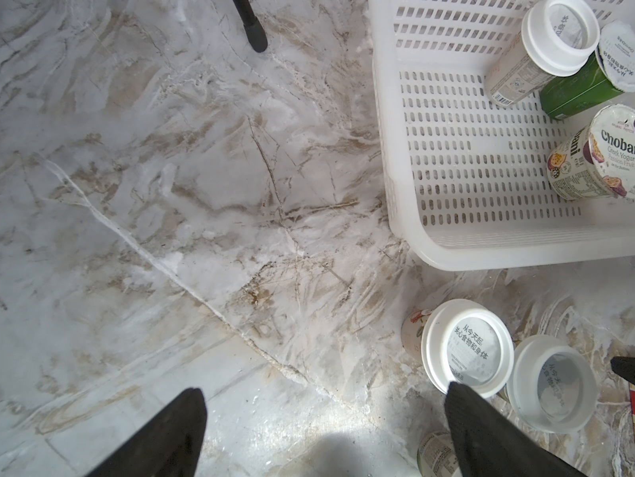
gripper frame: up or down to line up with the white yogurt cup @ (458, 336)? To aim directly at the white yogurt cup @ (458, 336), the end effector must shift, in its own frame, down.
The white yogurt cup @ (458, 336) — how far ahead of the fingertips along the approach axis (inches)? About 3.6 in, forward only.
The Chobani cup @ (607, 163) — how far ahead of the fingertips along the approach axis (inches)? About 8.1 in, forward only.
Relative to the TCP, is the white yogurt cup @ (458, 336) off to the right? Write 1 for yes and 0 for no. 1
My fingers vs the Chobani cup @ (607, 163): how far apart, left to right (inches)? 10.9 in to the right, roughly.
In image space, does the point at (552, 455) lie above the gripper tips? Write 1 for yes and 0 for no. 0.
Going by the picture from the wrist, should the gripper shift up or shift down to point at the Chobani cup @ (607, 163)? It has to go up to point at the Chobani cup @ (607, 163).
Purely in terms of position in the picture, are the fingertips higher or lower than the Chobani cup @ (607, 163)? The fingertips are lower in the picture.
